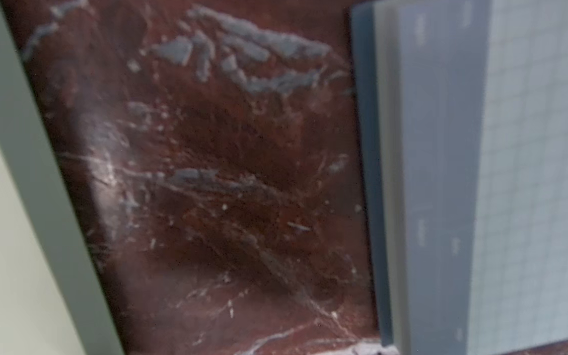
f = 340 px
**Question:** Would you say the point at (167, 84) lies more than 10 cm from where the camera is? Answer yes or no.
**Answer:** No

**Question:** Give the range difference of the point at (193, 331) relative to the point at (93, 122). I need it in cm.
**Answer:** 2.9 cm

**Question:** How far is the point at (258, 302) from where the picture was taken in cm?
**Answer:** 9.9 cm

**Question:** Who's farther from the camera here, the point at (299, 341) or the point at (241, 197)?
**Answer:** The point at (299, 341)

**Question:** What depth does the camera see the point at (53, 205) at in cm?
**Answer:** 7.0 cm

